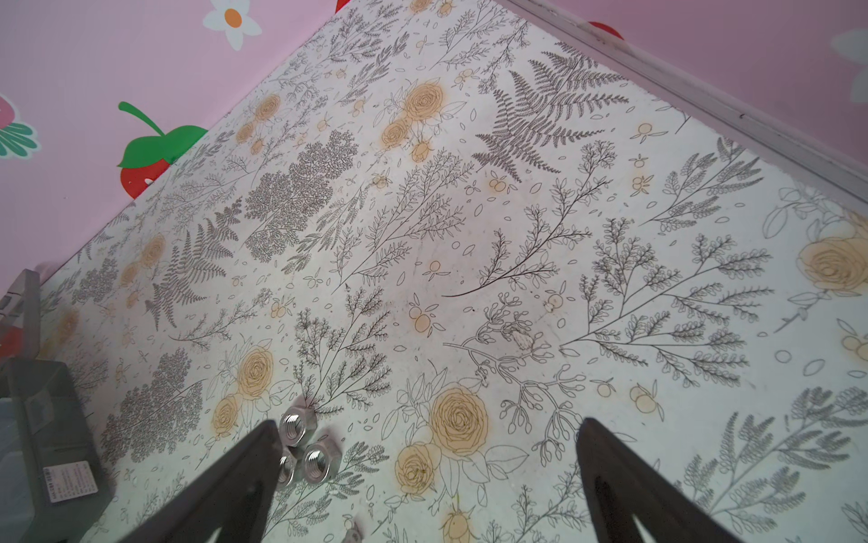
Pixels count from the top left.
Q: What is the depth gap between the gripper fingertips and the silver nut at column 321, row 462, along the approach direction only (cm)? Answer in JSON.
A: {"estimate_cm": 7.6}
Q: Tell me how far the end effector's fingertips are from the floral table cover at column 456, row 247. Give it in cm. Answer in JSON.
A: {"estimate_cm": 16.1}
Q: For a straight-on approach to the silver nut at column 321, row 462, what lateral and vertical repositioning does the gripper need first (cm)? Answer in JSON. Count right and down as positive.
A: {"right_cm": -8.0, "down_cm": 13.1}
